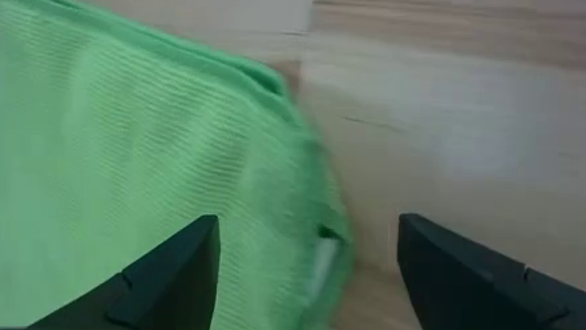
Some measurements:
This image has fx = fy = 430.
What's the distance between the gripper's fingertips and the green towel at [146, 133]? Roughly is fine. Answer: Roughly 70 millimetres
